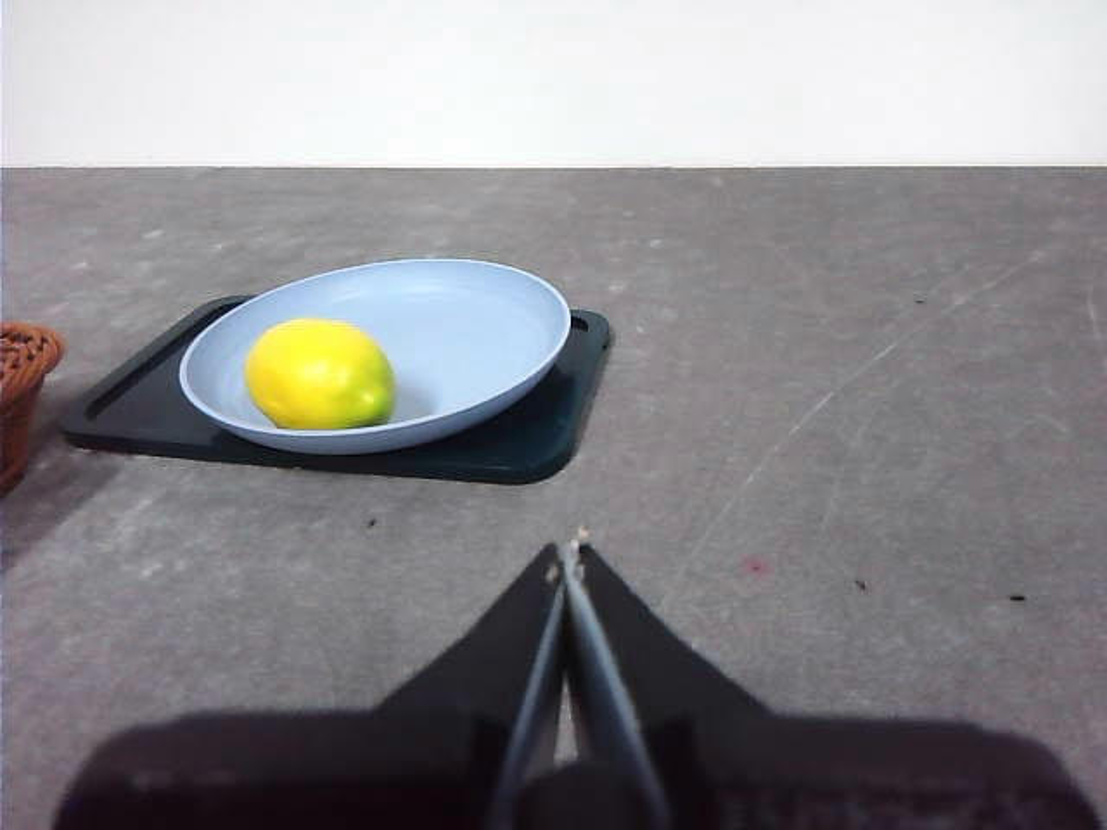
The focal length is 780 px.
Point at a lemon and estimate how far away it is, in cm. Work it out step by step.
Position in the image: (317, 372)
Endpoints: (246, 373), (393, 373)
Size in pixels = 393 − 246 = 147 px
True size ≈ 6.5 cm
Depth = focal length × true size / size in pixels = 780 × 6.5 / 147 = 34.5 cm
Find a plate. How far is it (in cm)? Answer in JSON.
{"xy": [471, 332], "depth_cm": 45.3}
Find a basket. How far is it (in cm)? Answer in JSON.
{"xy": [31, 350], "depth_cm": 35.1}
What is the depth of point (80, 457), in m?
0.388
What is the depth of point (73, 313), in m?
0.537
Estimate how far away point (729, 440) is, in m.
0.370
